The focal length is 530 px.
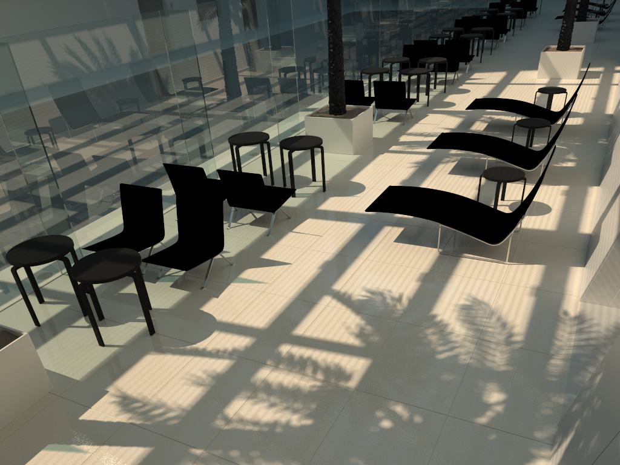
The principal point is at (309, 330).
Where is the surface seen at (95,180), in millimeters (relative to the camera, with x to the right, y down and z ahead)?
(-2819, -1970, 6932)

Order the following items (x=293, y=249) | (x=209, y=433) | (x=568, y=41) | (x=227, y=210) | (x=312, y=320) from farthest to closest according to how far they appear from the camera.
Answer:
(x=568, y=41) > (x=227, y=210) > (x=293, y=249) > (x=312, y=320) > (x=209, y=433)

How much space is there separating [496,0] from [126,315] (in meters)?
26.0

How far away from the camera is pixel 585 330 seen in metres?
5.13

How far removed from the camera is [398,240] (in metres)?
6.97

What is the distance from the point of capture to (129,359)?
523 cm

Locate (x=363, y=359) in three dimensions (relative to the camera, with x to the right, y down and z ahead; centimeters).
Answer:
(51, 28, 499)

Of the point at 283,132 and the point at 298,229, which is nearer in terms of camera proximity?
the point at 298,229

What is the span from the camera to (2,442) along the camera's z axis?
4417 mm

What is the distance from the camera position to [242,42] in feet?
29.6

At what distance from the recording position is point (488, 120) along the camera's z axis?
1130 centimetres

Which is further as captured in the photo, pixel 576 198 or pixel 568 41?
pixel 568 41

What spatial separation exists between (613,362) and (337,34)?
26.9 feet

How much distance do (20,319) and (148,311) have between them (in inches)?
67.1

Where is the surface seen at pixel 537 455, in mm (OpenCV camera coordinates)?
(1698, 928, 3942)

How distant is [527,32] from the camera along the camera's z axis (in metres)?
21.1

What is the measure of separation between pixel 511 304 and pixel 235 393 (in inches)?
120

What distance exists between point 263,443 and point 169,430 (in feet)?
2.70

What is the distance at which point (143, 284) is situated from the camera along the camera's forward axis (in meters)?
5.77

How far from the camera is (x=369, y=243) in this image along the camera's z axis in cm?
694

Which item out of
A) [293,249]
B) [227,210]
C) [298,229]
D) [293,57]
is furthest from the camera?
[293,57]

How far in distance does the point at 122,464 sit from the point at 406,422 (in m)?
2.28
